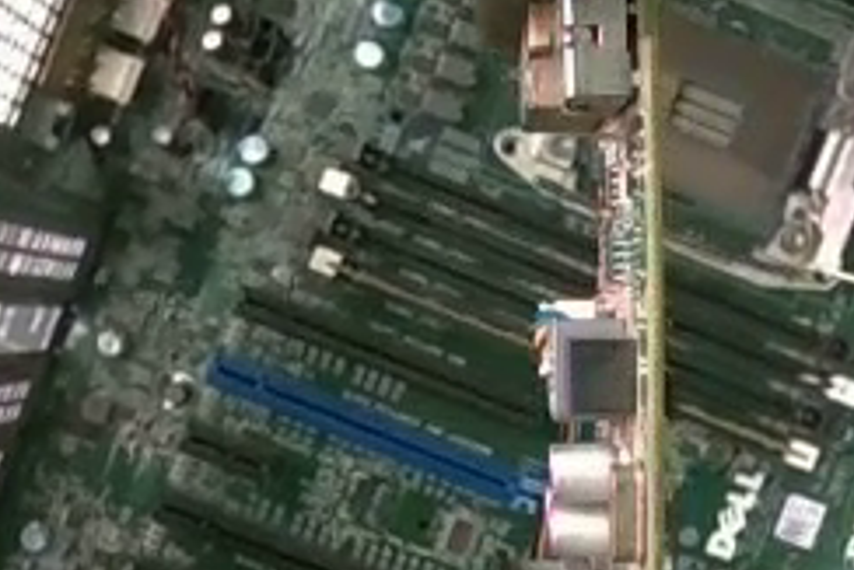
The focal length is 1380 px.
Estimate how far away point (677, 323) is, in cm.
38.5
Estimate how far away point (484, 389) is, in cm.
38.6
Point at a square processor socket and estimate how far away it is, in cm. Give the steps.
Pixel: (736, 103)
Edges: (687, 200), (753, 42)
Apparent size = sqrt((753 - 687)**2 + (200 - 42)**2) = 171 px
Real size ~ 4.8 cm
Depth = focal length * real size / apparent size = 1380 * 4.8 / 171 = 38.7 cm
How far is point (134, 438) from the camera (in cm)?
38.6
